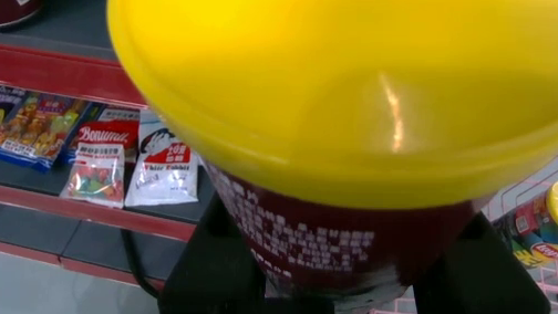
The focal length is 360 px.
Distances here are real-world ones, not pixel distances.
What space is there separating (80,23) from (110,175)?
436 mm

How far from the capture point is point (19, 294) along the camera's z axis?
1.144m

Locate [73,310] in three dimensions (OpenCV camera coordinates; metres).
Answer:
(-0.590, 0.442, 1.110)

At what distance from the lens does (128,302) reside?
1102 mm

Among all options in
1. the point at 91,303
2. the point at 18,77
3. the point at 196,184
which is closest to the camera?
the point at 18,77

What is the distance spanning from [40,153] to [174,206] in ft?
0.979

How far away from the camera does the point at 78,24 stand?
13.45 inches

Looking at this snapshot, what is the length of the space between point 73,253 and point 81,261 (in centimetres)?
3.5

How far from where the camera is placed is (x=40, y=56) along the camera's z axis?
331 millimetres

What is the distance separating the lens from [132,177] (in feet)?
2.386

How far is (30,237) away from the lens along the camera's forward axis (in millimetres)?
1135

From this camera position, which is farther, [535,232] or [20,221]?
[20,221]

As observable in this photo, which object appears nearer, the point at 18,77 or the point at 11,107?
the point at 18,77

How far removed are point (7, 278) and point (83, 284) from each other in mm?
239

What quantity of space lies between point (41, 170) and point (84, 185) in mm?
106

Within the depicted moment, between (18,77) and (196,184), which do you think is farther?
(196,184)

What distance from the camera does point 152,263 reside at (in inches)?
42.00

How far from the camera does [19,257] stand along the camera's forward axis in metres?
1.188

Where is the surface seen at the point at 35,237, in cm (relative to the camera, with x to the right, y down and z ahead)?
(-71.4, 23.6, 113.3)

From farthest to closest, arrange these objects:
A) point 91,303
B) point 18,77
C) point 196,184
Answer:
point 91,303 > point 196,184 > point 18,77

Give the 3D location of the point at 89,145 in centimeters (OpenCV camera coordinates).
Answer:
(-37.3, -2.3, 74.4)

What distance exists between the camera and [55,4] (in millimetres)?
359

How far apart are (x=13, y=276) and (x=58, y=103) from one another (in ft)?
2.211
